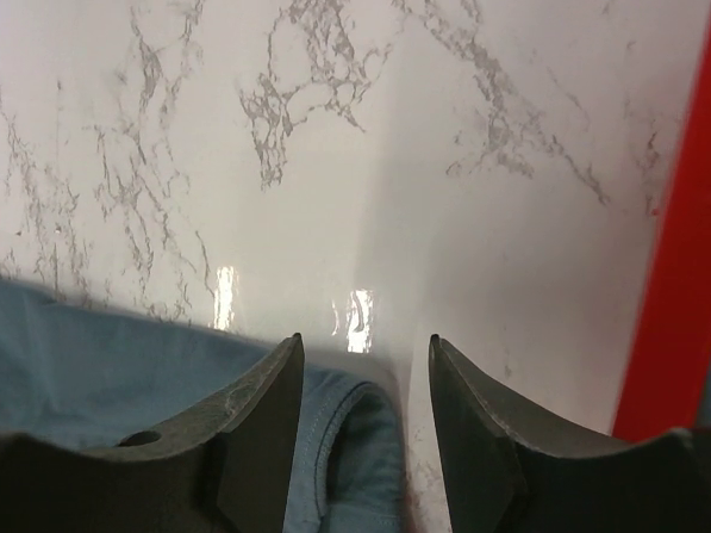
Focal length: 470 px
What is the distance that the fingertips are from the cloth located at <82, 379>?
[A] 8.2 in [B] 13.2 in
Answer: [A] 8.2 in
